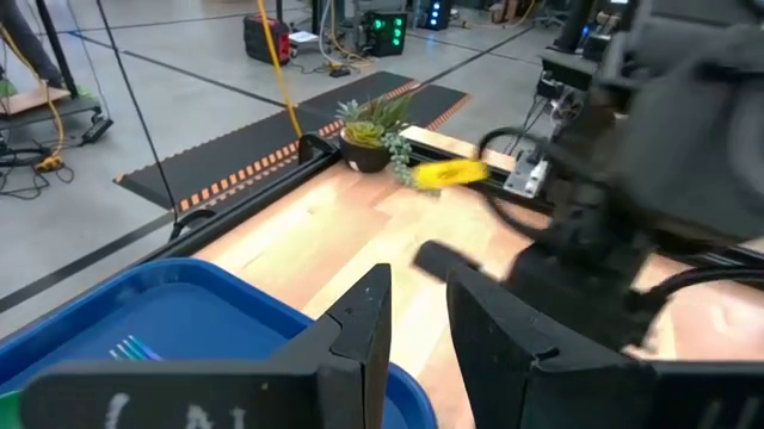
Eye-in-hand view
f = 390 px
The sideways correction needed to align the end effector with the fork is 23.8 centimeters left.
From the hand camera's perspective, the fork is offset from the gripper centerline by 17.4 centimeters down.
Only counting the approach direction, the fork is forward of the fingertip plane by 18.4 centimeters.
